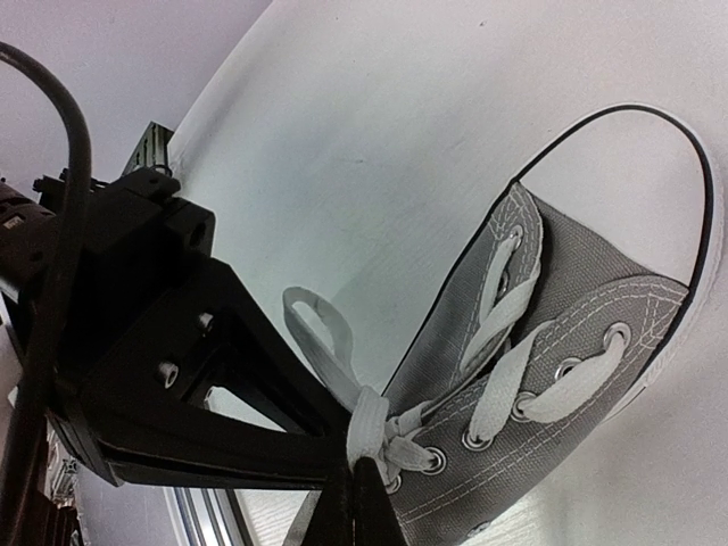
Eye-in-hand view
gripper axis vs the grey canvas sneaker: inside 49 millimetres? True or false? False.
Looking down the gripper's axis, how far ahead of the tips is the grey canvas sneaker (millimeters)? 25 millimetres.
